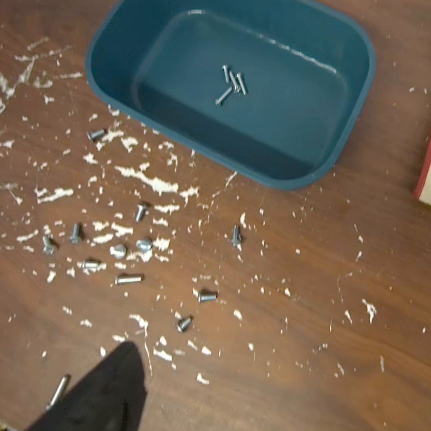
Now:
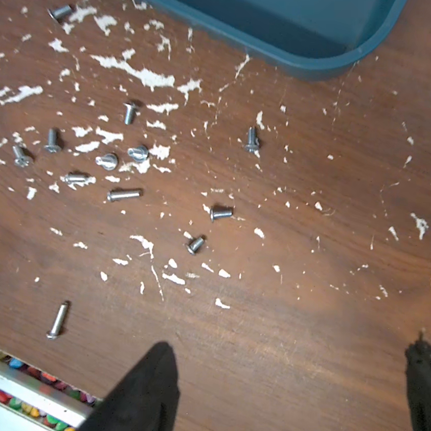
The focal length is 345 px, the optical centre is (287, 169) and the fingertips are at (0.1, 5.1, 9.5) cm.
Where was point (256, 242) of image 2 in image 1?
[235, 322]
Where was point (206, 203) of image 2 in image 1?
[195, 288]
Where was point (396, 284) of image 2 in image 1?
[351, 362]
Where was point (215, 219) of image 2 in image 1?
[202, 302]
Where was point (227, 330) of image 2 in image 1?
[205, 404]
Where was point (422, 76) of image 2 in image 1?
[368, 189]
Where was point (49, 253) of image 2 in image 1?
[58, 330]
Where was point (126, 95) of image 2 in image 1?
[139, 198]
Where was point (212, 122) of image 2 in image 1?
[205, 221]
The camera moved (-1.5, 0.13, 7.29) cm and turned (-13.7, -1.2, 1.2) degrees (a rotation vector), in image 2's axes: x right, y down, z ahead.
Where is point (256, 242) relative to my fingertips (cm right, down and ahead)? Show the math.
Same point in image 1: (235, 322)
Lens distortion: small, but non-square pixels can throw off triangulation
Depth ≈ 25.5 cm
Right of the camera ≈ -2.2 cm
Down from the camera ≈ 5.0 cm
Offset = (right, down, depth) - fingertips = (-2.2, 5.0, 25.5) - (0.1, 5.1, 9.5) = (-2.3, -0.1, 16.0) cm
Would closing now pinch that exact spot? no
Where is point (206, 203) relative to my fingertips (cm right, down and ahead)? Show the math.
Same point in image 1: (195, 288)
Lens distortion: small
Corrected for the turn = (195, 288) rotated by (13.7, 1.2, -1.2) degrees = (209, 203)
Disparity in x = 209 - 206 = 3 px, too small to triangulate
Depth ≈ 25.8 cm
Right of the camera ≈ -6.0 cm
Down from the camera ≈ 2.4 cm
Offset = (right, down, depth) - fingertips = (-6.0, 2.4, 25.8) - (0.1, 5.1, 9.5) = (-6.1, -2.7, 16.3) cm
Would closing now pinch that exact spot? no
